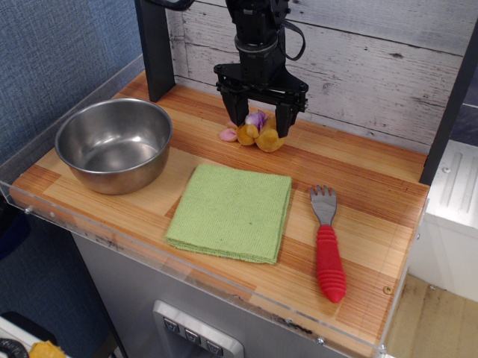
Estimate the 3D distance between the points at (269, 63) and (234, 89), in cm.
5.7
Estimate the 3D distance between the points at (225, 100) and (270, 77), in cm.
6.2
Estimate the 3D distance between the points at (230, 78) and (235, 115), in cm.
4.1
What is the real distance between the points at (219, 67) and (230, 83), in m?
0.020
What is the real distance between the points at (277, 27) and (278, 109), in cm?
8.4
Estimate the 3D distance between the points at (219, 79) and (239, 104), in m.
0.034
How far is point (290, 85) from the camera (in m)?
0.442
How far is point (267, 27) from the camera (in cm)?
39.8
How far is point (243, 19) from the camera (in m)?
0.395
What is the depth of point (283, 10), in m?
0.404
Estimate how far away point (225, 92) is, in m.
0.473
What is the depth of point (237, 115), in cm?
49.8
